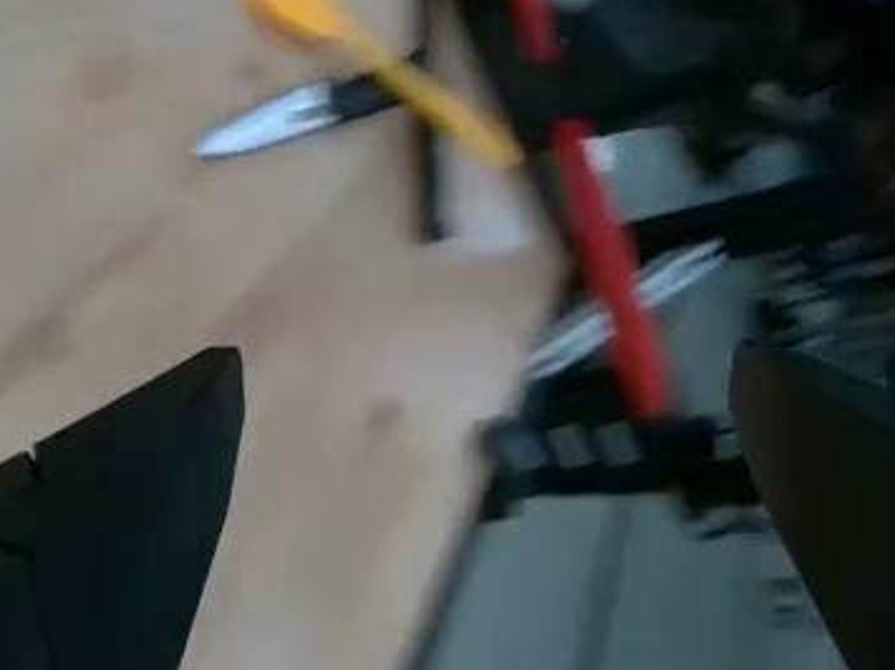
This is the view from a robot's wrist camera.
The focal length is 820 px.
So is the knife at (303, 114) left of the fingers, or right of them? left
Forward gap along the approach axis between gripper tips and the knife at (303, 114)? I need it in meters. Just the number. 0.289
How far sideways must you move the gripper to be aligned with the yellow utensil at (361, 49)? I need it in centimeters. left by 3.5
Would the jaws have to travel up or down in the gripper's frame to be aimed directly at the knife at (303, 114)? down
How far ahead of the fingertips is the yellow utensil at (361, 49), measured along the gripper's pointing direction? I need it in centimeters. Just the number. 34.6
